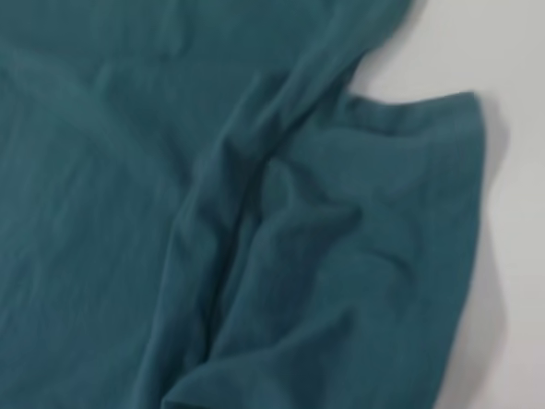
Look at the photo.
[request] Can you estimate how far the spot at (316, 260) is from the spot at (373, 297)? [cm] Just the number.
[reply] 3.0
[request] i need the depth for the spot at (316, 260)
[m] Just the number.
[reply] 0.249
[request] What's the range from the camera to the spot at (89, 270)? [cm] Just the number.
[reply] 28.3
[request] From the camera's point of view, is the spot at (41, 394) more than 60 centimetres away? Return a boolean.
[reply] False
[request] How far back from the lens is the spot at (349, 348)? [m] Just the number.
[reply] 0.231
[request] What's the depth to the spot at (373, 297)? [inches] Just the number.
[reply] 9.3
